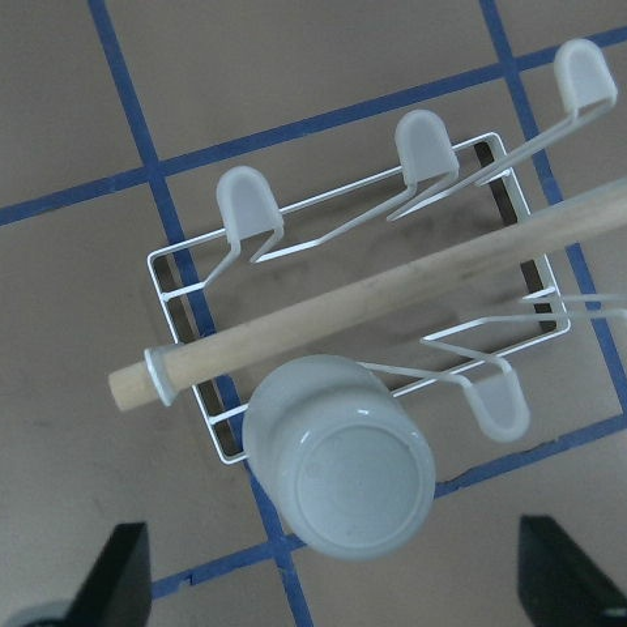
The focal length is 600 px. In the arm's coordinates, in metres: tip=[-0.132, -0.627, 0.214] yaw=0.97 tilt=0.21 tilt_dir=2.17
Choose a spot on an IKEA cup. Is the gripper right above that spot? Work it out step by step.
IKEA cup: at (341, 456)
Going straight down, the gripper lands at: (310, 499)
Gap right in the picture ~ 0.011 m
Gap up in the picture ~ 0.015 m
Picture right, in the arm's axes = (cos(yaw), sin(yaw)) = (cos(0.97), sin(0.97)) = (0.565, 0.825)
Picture up, in the arm's axes = (-sin(yaw), cos(yaw)) = (-0.825, 0.565)
Move = gap right * picture right + gap up * picture up = 0.011 * (0.565, 0.825) + 0.015 * (-0.825, 0.565) = (-0.006, 0.018) m
New position = tip + move = (-0.132, -0.627) + (-0.006, 0.018) = (-0.138, -0.609) m
Length of the move = sqrt((-0.006)**2 + 0.018**2) = 0.019 m
Lined up (within 0.02 m)? 0.019 < 0.02, so yes
